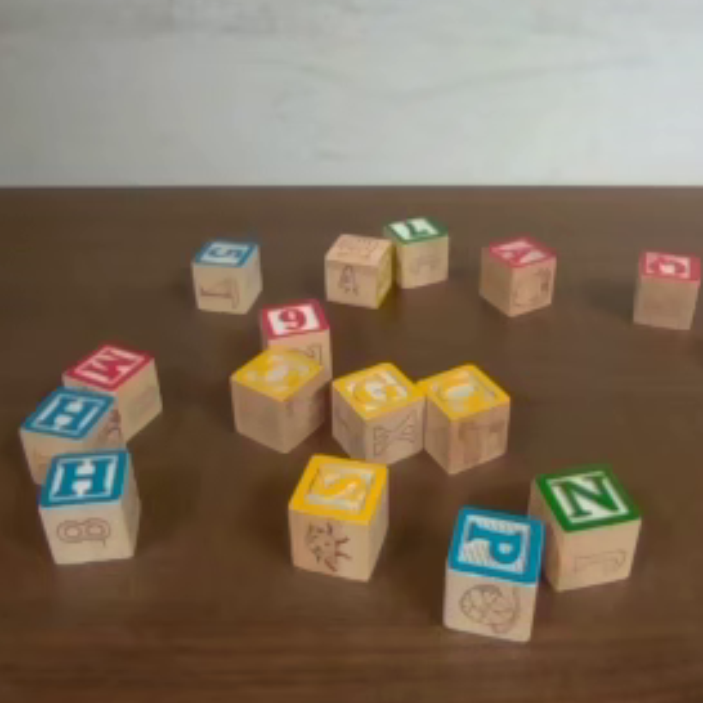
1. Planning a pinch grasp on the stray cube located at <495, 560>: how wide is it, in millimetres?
28mm, roughly.
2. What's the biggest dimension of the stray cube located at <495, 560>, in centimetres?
Best guess, 4.0cm.
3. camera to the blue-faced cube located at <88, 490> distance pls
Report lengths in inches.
12.1in, roughly.
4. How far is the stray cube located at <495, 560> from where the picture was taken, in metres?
About 0.278m.
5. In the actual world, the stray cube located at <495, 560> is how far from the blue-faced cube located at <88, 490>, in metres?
approx 0.149m
